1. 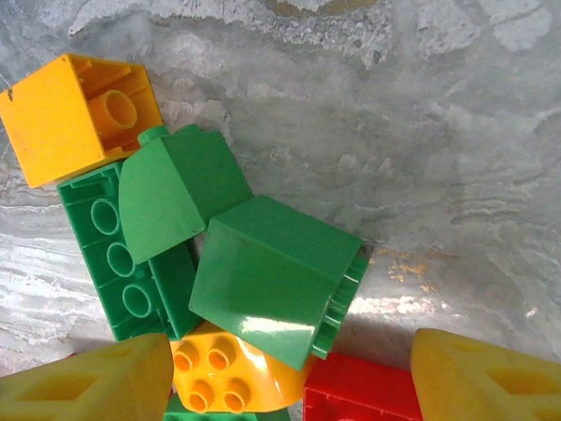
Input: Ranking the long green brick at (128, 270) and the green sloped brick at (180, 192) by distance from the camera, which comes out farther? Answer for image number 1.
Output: long green brick
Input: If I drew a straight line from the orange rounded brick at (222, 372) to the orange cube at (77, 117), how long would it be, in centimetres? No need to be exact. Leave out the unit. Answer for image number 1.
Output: 10
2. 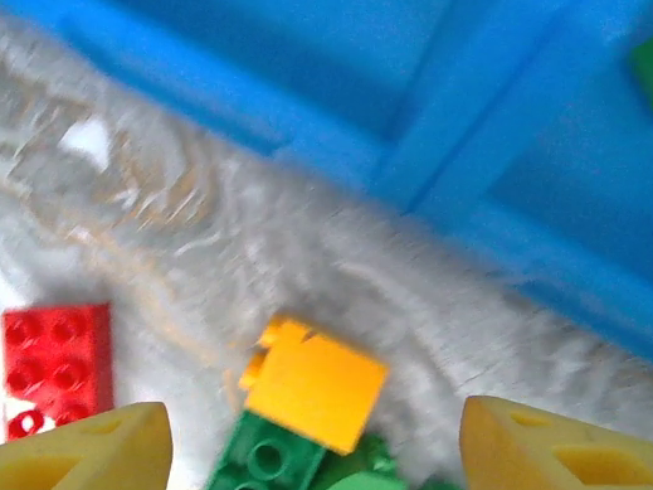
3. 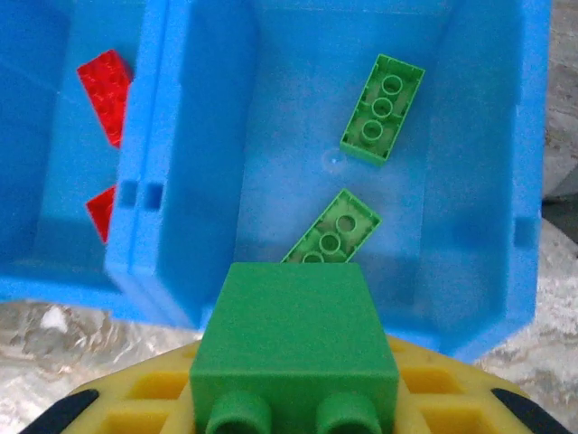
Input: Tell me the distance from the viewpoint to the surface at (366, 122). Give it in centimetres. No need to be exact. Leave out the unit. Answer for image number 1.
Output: 11
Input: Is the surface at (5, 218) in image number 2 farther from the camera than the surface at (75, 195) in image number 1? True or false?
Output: true
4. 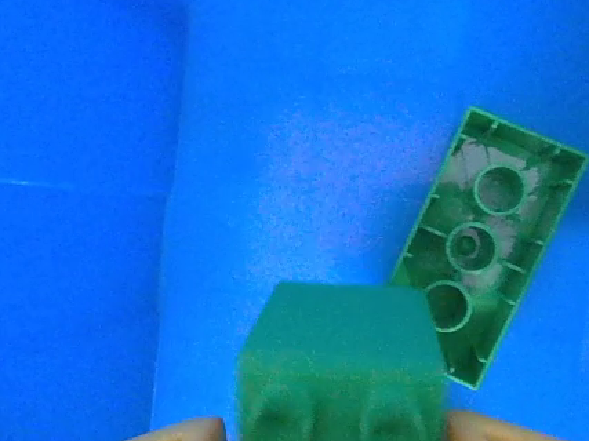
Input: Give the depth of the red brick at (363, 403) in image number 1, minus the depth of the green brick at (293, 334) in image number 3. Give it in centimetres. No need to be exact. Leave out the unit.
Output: 4
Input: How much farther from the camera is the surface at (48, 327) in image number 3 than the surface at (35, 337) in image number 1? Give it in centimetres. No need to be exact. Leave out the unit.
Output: 6
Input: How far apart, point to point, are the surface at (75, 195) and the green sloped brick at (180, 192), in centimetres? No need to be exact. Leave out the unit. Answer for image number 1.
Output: 6
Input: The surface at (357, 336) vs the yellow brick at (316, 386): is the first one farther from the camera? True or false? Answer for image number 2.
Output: true
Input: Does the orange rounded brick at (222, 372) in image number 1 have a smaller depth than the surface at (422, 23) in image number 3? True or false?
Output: true
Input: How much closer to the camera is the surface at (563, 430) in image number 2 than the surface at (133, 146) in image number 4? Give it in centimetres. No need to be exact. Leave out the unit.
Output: 7
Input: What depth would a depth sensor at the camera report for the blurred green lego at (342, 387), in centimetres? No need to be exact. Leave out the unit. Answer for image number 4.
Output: 8
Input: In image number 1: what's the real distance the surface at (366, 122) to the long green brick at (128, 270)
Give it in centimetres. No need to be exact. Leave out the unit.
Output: 10
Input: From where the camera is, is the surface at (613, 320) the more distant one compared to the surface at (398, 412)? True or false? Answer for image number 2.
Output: false
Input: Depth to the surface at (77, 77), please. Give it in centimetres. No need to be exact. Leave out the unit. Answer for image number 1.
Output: 11
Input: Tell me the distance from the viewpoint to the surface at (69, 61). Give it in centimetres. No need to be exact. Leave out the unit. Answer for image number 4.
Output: 12
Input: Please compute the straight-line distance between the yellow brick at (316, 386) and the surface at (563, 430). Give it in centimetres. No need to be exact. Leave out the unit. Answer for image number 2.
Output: 10
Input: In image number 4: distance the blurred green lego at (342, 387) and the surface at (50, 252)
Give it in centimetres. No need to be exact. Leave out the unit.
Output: 7
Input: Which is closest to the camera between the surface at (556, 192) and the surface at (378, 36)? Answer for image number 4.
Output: surface at (556, 192)
